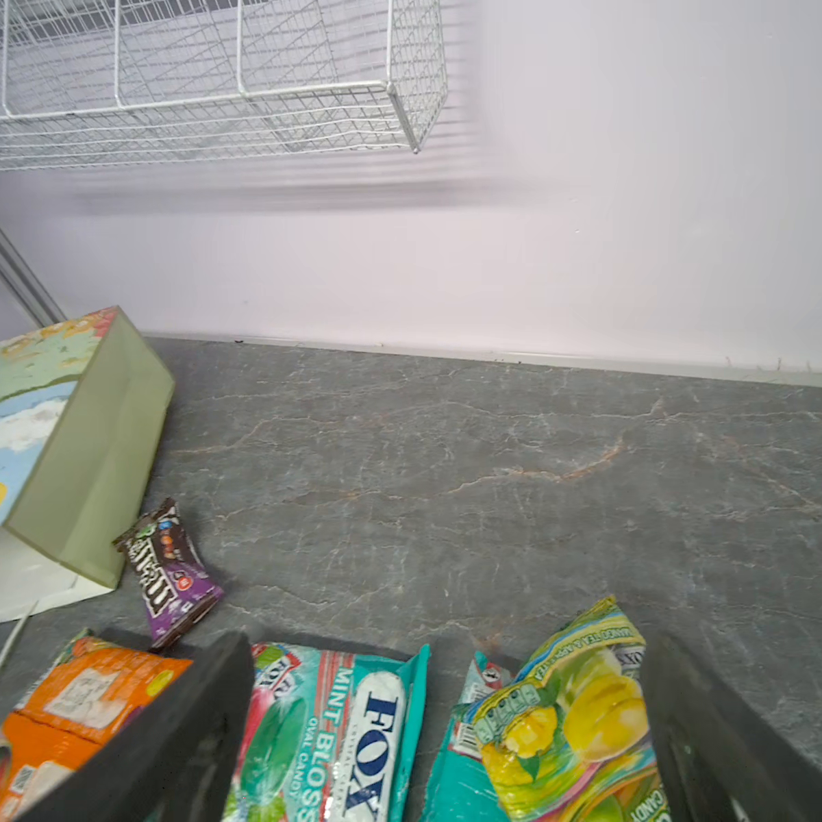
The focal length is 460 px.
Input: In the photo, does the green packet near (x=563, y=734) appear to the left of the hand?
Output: no
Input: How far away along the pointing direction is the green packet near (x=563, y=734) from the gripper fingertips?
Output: 3.2 inches
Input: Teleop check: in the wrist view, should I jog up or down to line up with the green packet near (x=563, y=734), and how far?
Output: down: 6.6 inches
